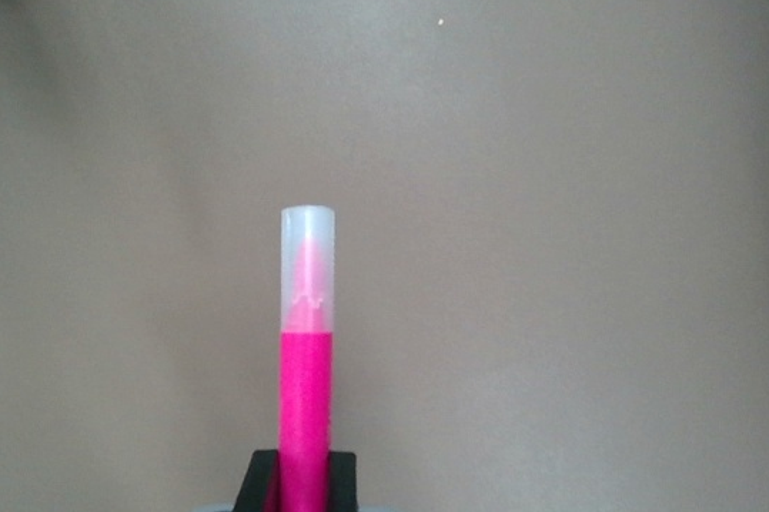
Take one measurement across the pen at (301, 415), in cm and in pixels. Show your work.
Real size ≈ 1.4 cm
Endpoints: (278, 415), (329, 416)
Size in pixels = √((329 − 278)² + (416 − 415)²) = 51 px
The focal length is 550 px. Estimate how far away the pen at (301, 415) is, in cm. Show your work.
Depth = focal length × real size / size in pixels = 550 × 1.4 / 51 = 15.1 cm
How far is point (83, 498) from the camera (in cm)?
38.7
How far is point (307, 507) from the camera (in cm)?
14.3
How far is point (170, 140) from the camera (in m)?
0.342
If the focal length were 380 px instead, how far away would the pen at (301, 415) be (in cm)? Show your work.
Depth = focal length × real size / size in pixels = 380 × 1.4 / 51 = 10.4 cm
